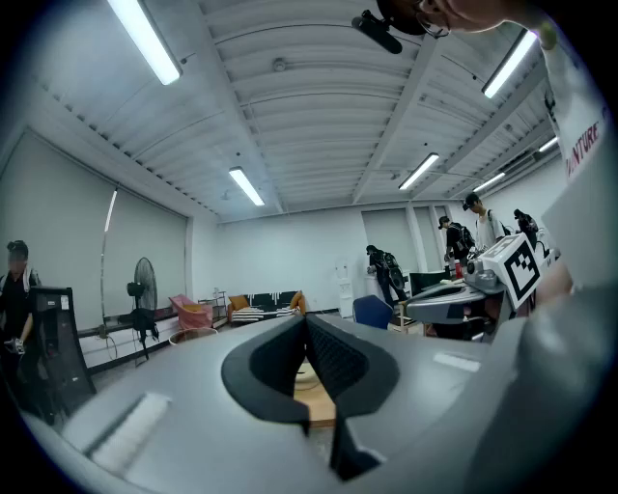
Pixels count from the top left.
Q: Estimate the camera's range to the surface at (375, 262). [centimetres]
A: Roughly 299.9 cm.
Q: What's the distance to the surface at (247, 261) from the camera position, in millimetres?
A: 3801 mm from the camera.
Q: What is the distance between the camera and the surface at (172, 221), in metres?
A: Around 2.465 m.
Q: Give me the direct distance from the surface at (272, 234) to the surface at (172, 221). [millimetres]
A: Somewhere around 2469 mm.
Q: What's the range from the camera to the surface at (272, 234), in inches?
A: Estimated at 155.1 in.
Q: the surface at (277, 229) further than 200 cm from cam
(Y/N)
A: Y
